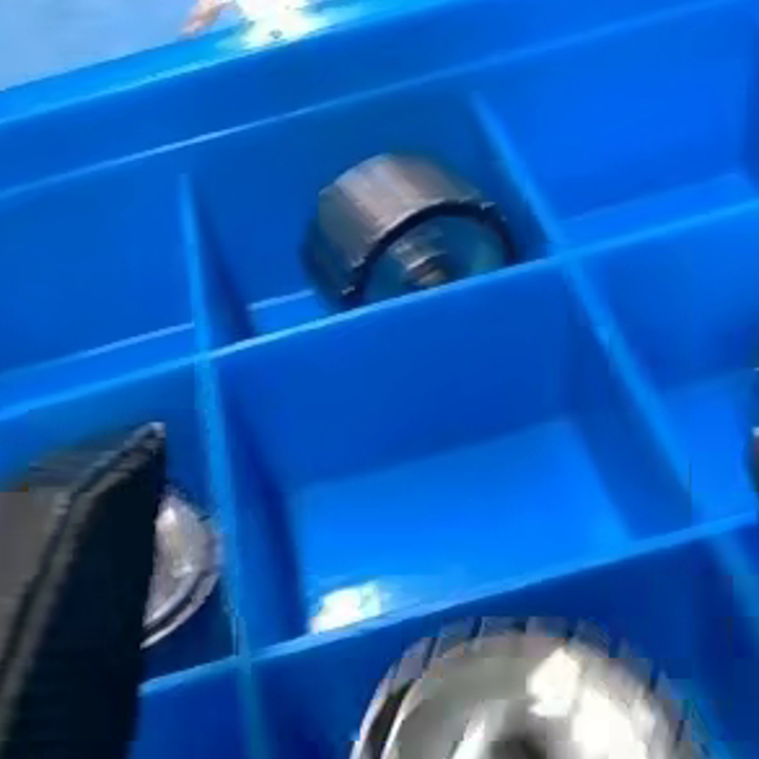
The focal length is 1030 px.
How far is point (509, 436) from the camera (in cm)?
16.5
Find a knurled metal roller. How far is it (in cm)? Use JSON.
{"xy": [397, 226], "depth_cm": 16.7}
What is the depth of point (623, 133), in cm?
19.1
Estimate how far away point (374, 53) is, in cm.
17.6
